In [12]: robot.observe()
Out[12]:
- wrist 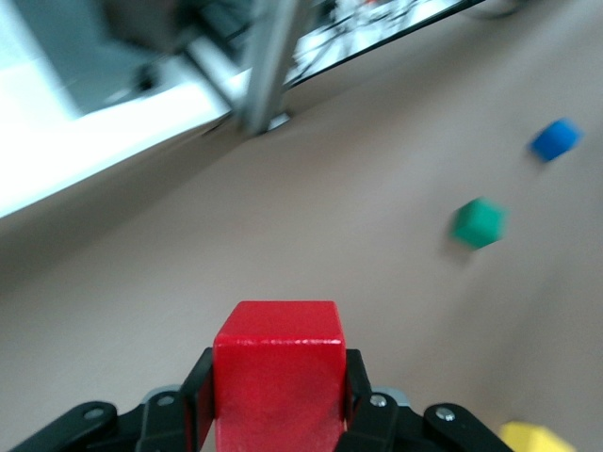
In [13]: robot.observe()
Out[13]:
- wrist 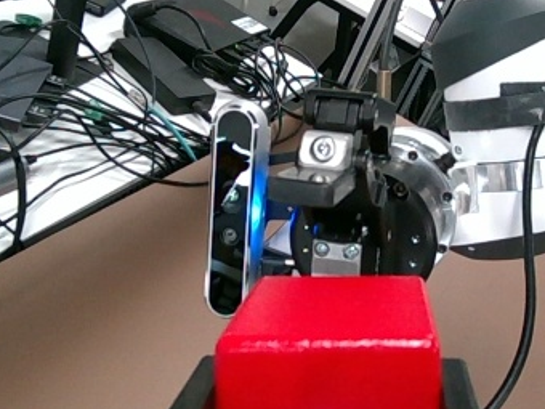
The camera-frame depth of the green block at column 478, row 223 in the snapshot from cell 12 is 52.1 centimetres.
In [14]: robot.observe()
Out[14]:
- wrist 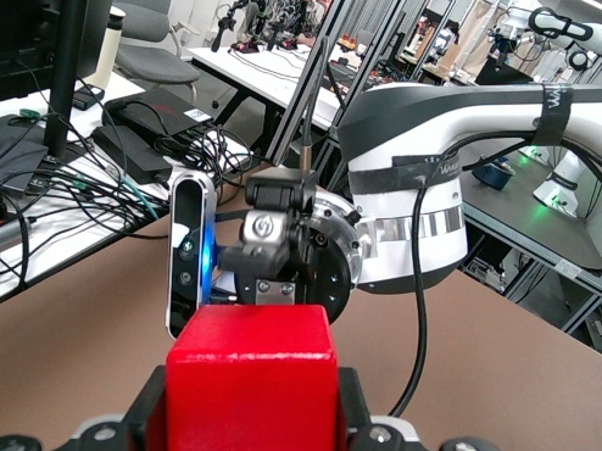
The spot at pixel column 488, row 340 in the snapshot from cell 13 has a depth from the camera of 85.8 centimetres.
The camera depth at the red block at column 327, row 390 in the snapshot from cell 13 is 13.6 centimetres.
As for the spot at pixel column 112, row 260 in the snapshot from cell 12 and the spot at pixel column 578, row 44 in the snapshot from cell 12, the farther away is the spot at pixel column 578, row 44 in the snapshot from cell 12.
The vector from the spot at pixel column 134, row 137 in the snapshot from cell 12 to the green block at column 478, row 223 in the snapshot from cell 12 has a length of 47.6 centimetres.
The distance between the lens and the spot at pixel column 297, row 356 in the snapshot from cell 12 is 13.2 centimetres.
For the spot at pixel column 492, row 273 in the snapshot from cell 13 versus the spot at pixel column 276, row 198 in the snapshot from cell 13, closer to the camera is the spot at pixel column 276, row 198 in the snapshot from cell 13.
